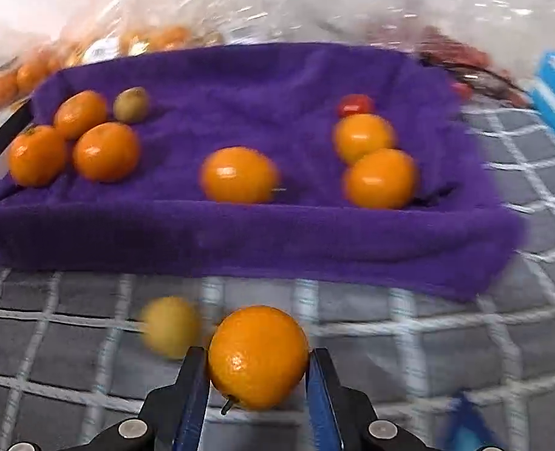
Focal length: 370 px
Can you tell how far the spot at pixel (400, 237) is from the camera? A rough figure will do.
143mm

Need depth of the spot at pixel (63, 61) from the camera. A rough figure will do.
373mm

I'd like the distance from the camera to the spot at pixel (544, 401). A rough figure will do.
110mm

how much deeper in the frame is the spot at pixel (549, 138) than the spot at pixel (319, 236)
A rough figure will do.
82mm

